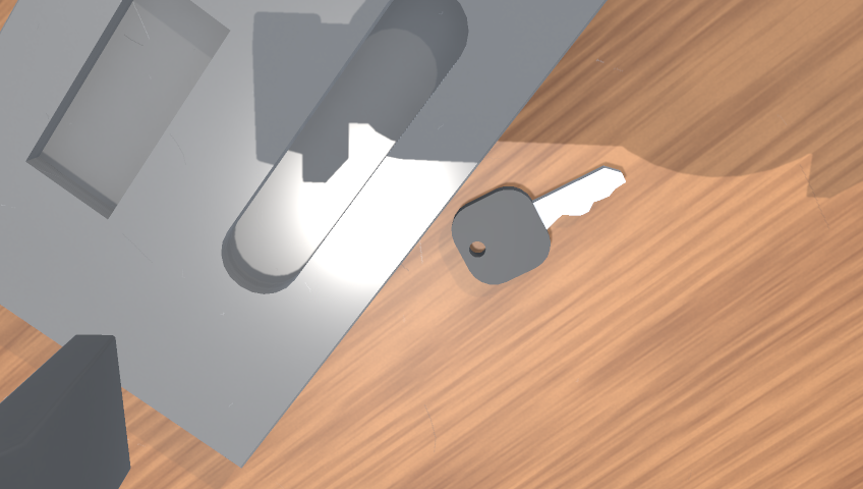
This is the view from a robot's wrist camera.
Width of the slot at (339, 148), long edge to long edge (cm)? approx. 1.9 cm
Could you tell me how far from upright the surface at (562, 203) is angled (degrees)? approx. 90°
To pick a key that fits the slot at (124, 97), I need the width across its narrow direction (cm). approx. 2.3 cm
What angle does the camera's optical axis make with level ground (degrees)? approx. 73°
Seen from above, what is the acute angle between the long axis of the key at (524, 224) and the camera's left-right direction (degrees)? approx. 28°
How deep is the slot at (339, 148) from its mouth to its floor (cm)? approx. 0.8 cm
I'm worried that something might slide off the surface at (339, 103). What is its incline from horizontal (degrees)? approx. 0°
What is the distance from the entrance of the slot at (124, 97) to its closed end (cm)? approx. 0.6 cm
